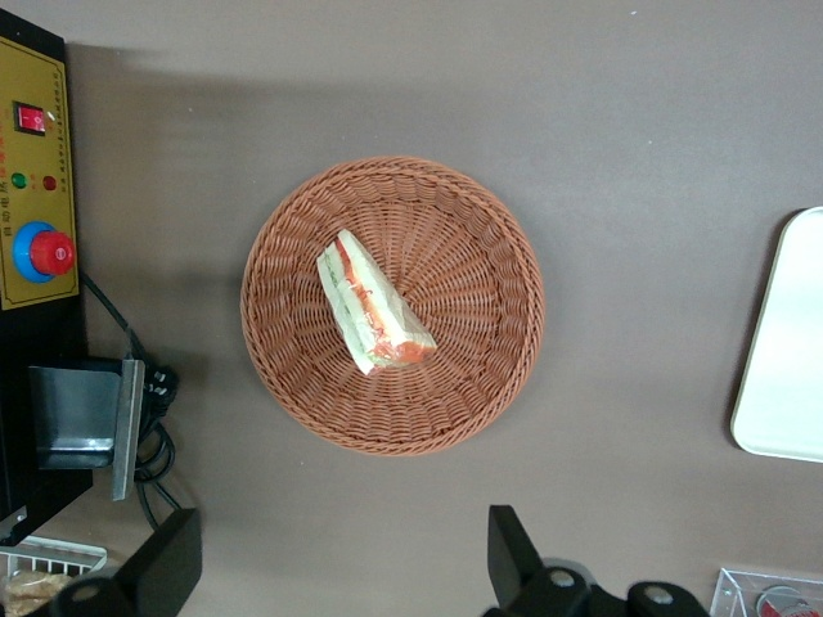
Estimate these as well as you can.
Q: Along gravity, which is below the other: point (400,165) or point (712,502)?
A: Point (712,502)
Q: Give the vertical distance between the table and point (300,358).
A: 0.9 inches
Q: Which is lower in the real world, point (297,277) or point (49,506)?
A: Point (297,277)
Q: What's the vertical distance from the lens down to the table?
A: 20.7 inches
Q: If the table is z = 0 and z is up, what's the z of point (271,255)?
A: 1.7 inches
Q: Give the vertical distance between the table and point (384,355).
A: 4.2 inches
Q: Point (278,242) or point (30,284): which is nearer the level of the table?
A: Point (278,242)
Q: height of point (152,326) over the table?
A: 0.0 inches
